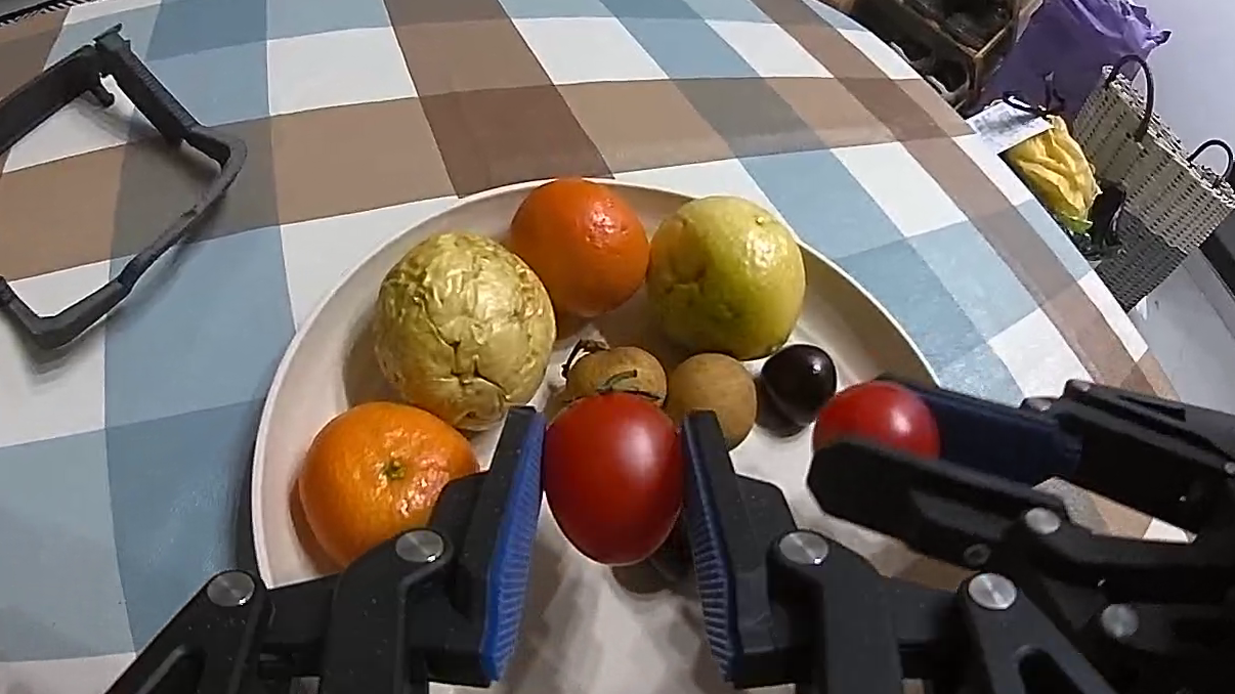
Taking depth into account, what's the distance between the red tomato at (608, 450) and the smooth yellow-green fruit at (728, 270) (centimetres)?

about 7 centimetres

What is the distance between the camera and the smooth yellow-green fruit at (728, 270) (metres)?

about 0.17 metres

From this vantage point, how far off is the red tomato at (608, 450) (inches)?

about 4 inches

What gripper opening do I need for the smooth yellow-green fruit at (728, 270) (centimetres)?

about 5 centimetres

